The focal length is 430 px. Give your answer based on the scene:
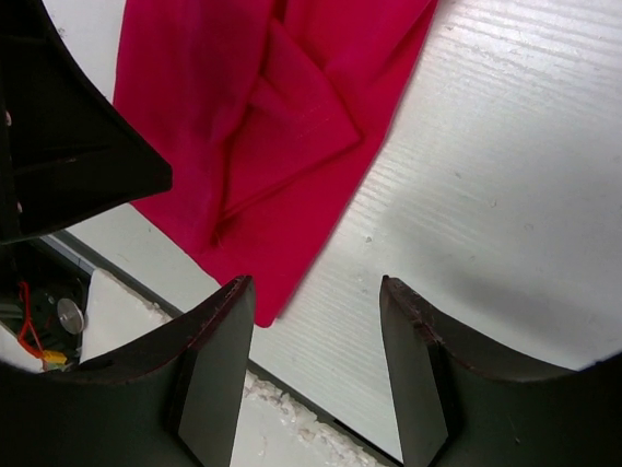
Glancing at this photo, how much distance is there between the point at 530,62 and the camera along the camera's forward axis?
0.532ft

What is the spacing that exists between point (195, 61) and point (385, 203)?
12.4cm

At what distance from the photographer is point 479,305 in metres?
0.19

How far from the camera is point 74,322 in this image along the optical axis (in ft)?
1.12

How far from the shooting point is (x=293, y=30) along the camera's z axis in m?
0.19

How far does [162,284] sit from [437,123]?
0.20 metres

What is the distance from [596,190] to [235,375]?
147mm

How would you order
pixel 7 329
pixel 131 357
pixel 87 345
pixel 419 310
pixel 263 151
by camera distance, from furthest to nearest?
pixel 7 329
pixel 87 345
pixel 263 151
pixel 419 310
pixel 131 357

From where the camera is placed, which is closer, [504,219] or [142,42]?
[504,219]

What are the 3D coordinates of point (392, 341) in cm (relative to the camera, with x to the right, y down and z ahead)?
(2.4, 3.2, 12.6)

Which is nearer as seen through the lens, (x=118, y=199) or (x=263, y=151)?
(x=118, y=199)

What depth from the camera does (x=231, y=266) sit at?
247 millimetres

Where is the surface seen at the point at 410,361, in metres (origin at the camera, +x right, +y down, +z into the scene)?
(0.023, 0.030, 0.101)

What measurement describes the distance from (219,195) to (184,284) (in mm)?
78

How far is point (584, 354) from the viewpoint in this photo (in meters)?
0.18

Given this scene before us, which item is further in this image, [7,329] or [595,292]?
[7,329]

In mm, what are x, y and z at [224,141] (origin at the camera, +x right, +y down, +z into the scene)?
(-44, -47, 221)

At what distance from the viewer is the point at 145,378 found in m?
0.06

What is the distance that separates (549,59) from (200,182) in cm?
17.3

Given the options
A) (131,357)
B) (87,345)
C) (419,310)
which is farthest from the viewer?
(87,345)

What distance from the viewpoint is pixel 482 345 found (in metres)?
0.08

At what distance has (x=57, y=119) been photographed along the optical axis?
151 mm

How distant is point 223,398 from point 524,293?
13.6cm
